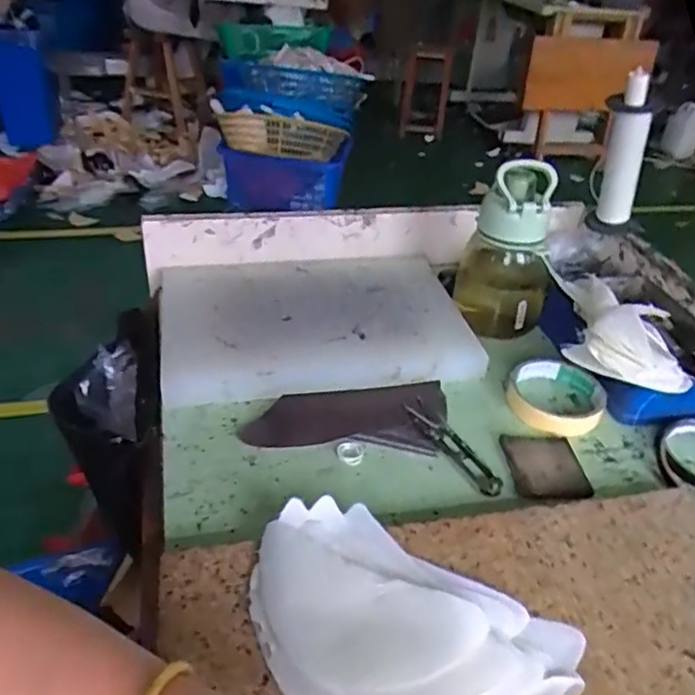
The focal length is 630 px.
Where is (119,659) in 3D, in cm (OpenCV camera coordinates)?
(-9.1, 12.5, 25.4)

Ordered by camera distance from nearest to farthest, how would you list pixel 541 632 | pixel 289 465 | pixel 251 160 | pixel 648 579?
pixel 541 632 < pixel 648 579 < pixel 289 465 < pixel 251 160

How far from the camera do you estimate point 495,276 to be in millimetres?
662

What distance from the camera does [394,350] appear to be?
60.2 centimetres

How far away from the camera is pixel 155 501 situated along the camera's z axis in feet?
1.56

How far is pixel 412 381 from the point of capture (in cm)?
58.6

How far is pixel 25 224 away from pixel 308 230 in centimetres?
217.8

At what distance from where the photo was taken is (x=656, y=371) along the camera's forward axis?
1.686 ft

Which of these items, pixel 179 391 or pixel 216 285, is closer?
pixel 179 391

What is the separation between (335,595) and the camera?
0.37 meters

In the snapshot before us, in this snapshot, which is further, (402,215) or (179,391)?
(402,215)

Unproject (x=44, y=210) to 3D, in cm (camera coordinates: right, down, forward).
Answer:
(-120.7, -54.6, 251.8)

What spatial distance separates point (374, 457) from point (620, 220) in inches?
18.29

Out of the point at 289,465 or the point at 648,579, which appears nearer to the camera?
the point at 648,579

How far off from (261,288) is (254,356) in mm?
125

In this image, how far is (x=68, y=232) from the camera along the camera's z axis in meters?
2.49

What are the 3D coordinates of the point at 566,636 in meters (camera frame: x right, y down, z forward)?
(0.130, 0.171, 0.374)

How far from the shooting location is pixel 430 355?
608 mm

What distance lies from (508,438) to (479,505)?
0.256 feet

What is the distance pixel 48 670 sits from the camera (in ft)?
0.81

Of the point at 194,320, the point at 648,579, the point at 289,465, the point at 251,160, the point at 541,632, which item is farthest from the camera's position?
the point at 251,160

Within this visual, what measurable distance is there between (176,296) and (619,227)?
1.740 feet

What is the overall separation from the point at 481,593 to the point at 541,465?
0.505 feet
